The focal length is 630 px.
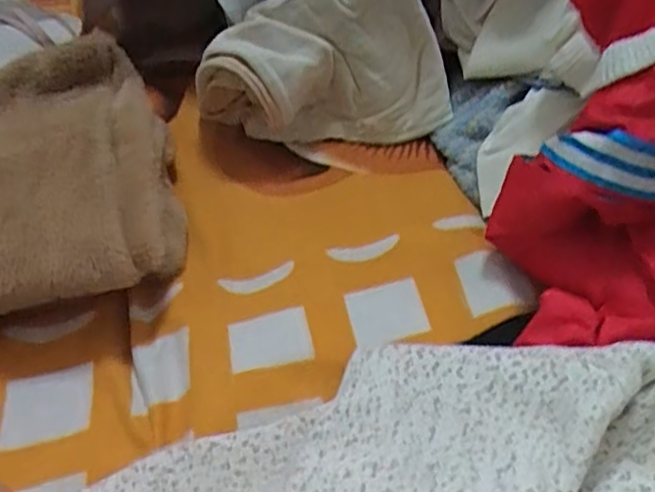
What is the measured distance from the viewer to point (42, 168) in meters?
0.538

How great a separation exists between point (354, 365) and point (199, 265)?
18.1 cm

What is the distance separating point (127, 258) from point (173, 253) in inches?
2.83

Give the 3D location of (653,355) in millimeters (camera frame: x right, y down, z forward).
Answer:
(230, 77, 447)

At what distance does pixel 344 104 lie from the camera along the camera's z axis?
0.687 metres

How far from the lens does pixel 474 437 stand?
0.454 metres

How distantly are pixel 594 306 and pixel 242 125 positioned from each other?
1.405ft

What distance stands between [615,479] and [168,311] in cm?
37.3

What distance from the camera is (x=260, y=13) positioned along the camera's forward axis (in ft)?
2.057

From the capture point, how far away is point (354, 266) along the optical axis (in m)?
0.597

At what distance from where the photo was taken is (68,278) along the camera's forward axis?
0.488 m

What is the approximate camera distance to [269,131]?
706mm

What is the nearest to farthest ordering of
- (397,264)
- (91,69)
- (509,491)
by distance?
(509,491)
(397,264)
(91,69)

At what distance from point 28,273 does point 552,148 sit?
419mm

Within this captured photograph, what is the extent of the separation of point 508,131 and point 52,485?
19.72 inches

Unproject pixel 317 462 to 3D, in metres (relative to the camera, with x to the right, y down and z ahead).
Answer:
(-0.007, 0.148, 0.439)

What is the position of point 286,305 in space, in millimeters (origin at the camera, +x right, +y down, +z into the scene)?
(-37, 55, 581)

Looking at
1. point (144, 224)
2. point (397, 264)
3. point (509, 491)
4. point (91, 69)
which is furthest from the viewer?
point (91, 69)

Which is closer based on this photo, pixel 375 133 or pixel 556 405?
pixel 556 405

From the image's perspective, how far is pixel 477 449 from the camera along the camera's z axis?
0.449 metres

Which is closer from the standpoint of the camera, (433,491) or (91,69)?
(433,491)

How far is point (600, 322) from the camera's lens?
501mm

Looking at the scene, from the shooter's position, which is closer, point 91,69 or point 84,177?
point 84,177
